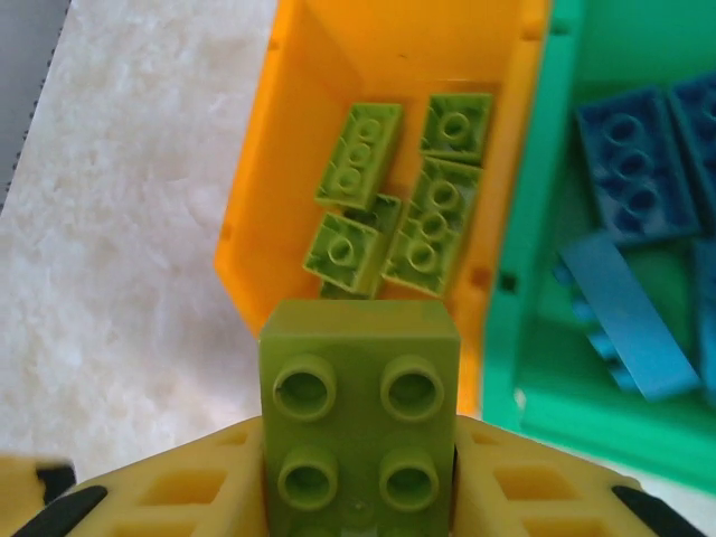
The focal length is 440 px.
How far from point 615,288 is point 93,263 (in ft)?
1.199

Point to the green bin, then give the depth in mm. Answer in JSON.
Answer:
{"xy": [527, 280], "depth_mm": 143}

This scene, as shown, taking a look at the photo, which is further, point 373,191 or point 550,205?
point 373,191

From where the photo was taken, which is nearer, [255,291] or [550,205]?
[550,205]

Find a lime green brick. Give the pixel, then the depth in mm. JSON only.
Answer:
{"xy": [358, 369], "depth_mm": 71}

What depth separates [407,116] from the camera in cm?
24.8

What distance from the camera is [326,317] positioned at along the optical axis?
3.12 inches

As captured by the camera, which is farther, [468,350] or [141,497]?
[468,350]

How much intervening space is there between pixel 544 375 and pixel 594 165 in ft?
0.300

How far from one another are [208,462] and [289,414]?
15 millimetres

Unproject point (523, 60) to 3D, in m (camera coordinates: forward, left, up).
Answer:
(0.152, -0.057, 0.074)

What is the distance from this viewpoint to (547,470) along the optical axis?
0.069m

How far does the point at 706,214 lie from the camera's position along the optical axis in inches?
6.68

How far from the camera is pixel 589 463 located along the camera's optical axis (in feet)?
0.226

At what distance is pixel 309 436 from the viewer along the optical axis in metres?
0.073

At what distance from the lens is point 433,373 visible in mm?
69

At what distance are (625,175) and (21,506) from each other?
301mm

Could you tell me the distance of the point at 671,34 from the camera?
0.571 ft

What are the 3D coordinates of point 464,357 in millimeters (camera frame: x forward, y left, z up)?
(160, -39, -31)
